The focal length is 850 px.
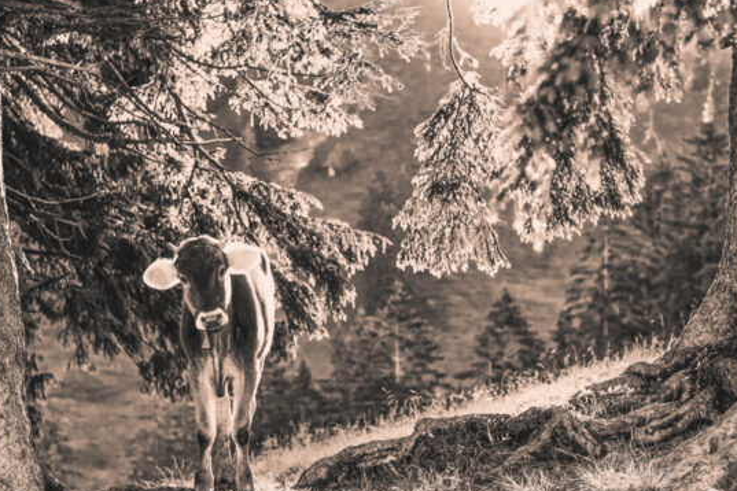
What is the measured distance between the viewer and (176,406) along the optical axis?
7180cm

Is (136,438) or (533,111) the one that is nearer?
(533,111)

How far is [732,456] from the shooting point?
5374 mm

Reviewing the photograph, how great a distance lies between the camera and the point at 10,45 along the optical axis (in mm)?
8957

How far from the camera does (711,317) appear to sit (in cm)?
788

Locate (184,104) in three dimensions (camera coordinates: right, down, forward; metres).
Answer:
(-1.99, -1.52, 9.25)

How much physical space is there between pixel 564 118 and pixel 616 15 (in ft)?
2.49

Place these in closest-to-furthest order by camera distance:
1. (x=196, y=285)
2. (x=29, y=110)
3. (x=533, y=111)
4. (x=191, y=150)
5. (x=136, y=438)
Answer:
(x=533, y=111) < (x=196, y=285) < (x=191, y=150) < (x=29, y=110) < (x=136, y=438)

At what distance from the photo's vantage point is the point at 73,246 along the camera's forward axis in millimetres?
9429

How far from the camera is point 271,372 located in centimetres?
4999

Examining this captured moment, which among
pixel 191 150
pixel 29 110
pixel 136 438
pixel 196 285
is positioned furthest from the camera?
pixel 136 438

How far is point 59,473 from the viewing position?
52.6 meters

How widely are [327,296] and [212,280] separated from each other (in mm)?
2514

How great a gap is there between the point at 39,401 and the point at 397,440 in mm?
5367

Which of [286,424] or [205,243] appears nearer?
[205,243]

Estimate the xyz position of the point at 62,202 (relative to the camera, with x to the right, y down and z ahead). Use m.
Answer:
(-2.97, -0.42, 8.32)

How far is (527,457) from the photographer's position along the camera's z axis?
688 centimetres

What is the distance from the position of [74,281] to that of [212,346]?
93.0 inches

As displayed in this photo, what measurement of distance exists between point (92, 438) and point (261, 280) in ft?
228

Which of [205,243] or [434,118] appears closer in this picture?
[205,243]

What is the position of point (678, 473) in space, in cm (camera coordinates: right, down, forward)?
(197, 145, 540)

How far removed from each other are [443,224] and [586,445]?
333 centimetres

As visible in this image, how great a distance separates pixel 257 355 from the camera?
8.47m
